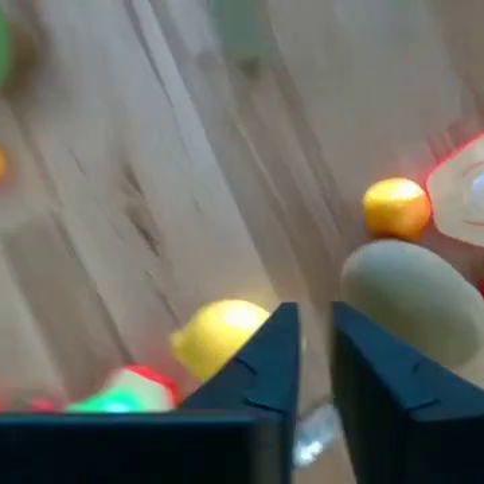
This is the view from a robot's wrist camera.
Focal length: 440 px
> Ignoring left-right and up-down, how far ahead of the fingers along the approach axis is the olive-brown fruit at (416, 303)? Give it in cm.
6.6 centimeters
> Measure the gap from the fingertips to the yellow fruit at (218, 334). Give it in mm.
103 millimeters
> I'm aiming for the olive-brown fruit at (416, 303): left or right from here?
right
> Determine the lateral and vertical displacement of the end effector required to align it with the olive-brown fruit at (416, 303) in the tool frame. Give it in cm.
4.7 centimeters right, then 3.2 centimeters down
